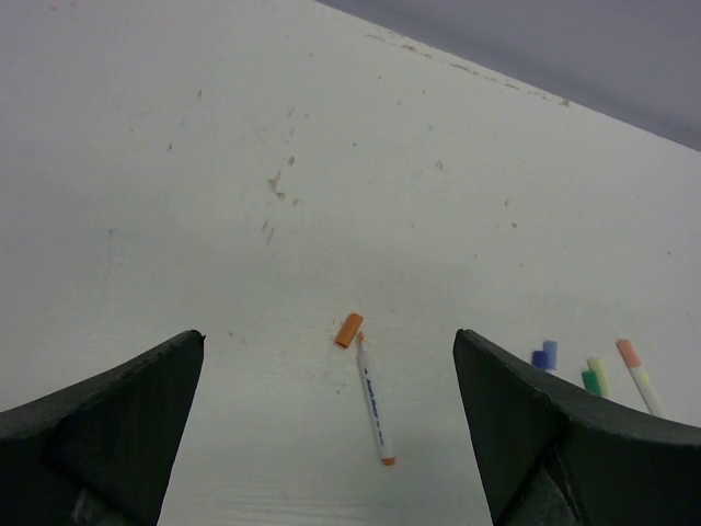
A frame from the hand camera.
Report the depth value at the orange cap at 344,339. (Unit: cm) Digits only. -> 36.8
